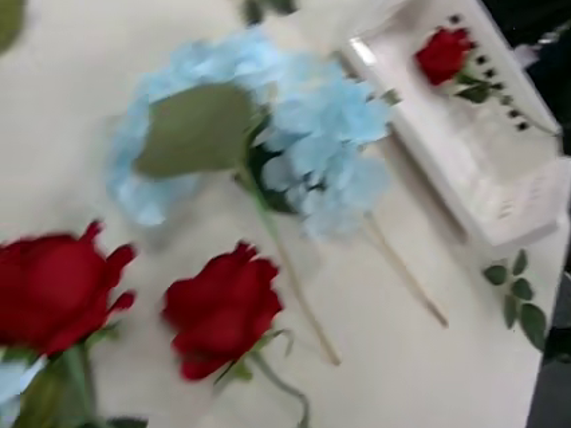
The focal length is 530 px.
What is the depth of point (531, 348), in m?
0.716
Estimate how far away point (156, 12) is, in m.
0.475
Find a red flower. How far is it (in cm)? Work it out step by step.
Location: (232, 303)
Endpoints: (173, 340), (274, 278)
Apparent span = √((274 − 173)² + (340 − 278)²) = 119 px
Physical span ≈ 7.5 cm
Depth = focal length × physical span ÷ apparent span = 530 × 7.5 ÷ 119 = 33.4 cm
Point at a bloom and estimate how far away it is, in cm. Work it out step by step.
Location: (48, 291)
Endpoints: (67, 234), (67, 348)
Apparent span = 348 − 234 = 114 px
Physical span ≈ 5.7 cm
Depth = focal length × physical span ÷ apparent span = 530 × 5.7 ÷ 114 = 26.5 cm
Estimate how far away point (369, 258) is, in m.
0.548
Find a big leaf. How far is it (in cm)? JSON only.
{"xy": [200, 128], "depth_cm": 31.1}
